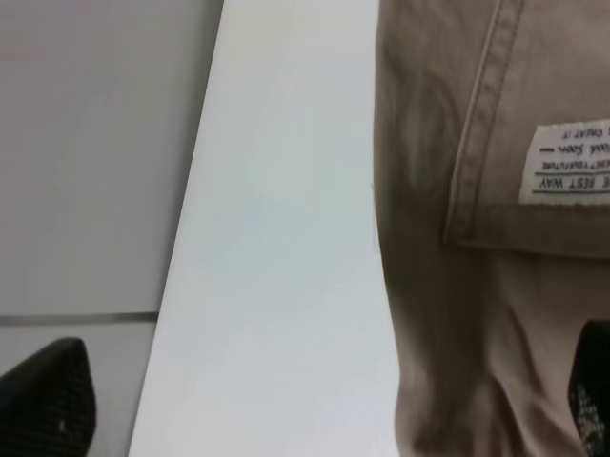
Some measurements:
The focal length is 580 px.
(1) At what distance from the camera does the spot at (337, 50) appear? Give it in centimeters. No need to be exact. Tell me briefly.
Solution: The estimated depth of the spot at (337, 50) from the camera is 27 cm.
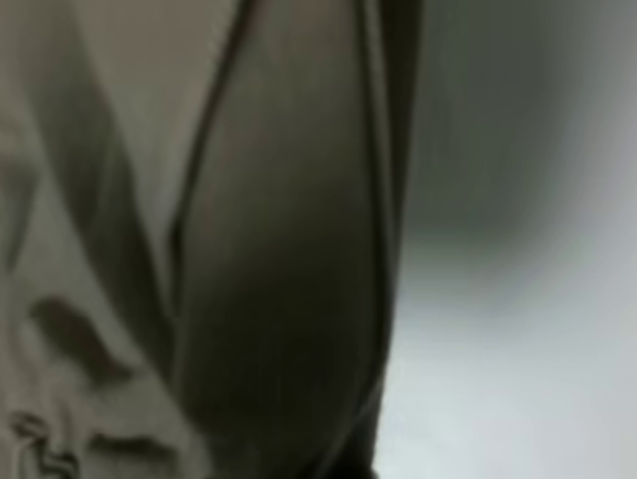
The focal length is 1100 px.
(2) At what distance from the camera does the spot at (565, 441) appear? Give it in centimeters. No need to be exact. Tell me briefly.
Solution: The estimated depth of the spot at (565, 441) from the camera is 26 cm.
